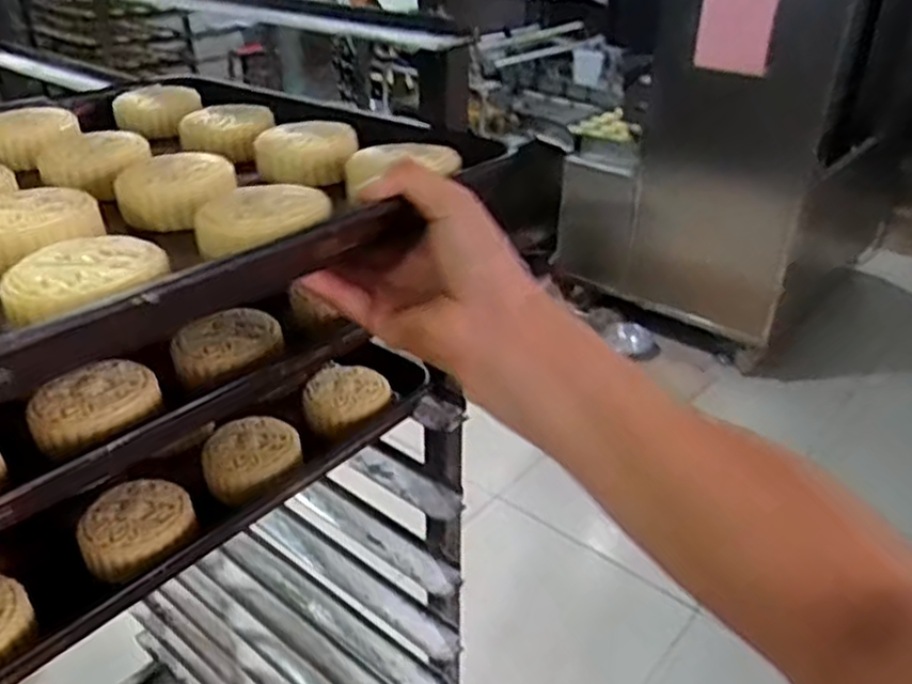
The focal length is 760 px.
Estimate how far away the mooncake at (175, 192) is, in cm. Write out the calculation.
Edges: (115, 198), (237, 184)
Real span ≈ 7.2 cm
Apparent span = √((237 - 115)² + (198 - 184)²) = 123 px
Depth = focal length × real span / apparent span = 760 × 7.2 / 123 = 44.5 cm
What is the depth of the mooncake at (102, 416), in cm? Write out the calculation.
Edges: (31, 435), (153, 372)
Real span ≈ 7.6 cm
Apparent span = √((153 - 31)² + (435 - 372)²) = 137 px
Depth = focal length × real span / apparent span = 760 × 7.6 / 137 = 42.2 cm
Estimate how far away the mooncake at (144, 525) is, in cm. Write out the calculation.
Edges: (84, 562), (188, 492)
Real span ≈ 7.8 cm
Apparent span = √((188 - 84)² + (562 - 492)²) = 125 px
Depth = focal length × real span / apparent span = 760 × 7.8 / 125 = 47.4 cm
